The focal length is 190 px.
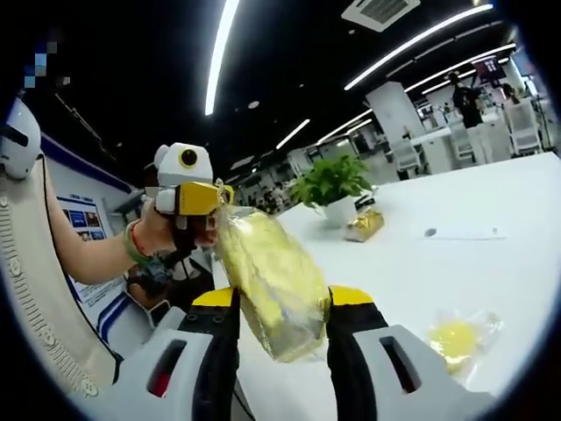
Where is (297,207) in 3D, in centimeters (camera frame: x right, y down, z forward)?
(16.4, 0.0, 192.2)

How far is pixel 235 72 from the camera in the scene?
2.284m

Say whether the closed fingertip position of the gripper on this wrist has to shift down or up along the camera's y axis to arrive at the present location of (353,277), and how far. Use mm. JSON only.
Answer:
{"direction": "down", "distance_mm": 130}

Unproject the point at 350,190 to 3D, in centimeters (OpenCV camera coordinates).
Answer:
(28.0, -6.8, 72.1)

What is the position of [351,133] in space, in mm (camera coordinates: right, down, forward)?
(2057, -2186, 4929)

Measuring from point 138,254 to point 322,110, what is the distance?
18.470 ft

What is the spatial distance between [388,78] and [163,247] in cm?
616.5

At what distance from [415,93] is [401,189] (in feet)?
18.358

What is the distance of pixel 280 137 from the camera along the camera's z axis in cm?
526.8

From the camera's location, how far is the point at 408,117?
12.853 ft

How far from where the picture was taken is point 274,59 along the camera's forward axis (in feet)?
7.579

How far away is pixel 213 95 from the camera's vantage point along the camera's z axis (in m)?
2.058

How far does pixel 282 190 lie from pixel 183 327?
5.319 meters

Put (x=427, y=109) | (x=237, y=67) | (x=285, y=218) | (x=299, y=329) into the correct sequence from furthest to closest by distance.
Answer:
1. (x=427, y=109)
2. (x=237, y=67)
3. (x=285, y=218)
4. (x=299, y=329)

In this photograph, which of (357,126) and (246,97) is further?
(357,126)

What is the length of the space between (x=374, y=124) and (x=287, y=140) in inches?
107.80

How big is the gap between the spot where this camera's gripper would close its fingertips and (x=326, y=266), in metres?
0.485

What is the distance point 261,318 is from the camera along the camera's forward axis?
0.075 metres

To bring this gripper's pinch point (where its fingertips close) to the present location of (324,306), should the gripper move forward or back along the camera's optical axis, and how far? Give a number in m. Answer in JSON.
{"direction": "back", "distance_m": 0.046}

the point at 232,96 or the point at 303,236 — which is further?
the point at 232,96

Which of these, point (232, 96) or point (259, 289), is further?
point (232, 96)

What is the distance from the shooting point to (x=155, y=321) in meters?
1.276

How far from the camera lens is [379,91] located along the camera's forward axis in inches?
163.15

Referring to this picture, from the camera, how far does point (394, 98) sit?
13.079 feet

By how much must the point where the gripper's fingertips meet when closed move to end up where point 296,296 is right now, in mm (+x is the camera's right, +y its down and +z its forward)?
(-4, -12, -46)

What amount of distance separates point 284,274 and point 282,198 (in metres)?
5.229

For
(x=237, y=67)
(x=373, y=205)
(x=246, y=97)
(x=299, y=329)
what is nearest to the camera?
(x=299, y=329)
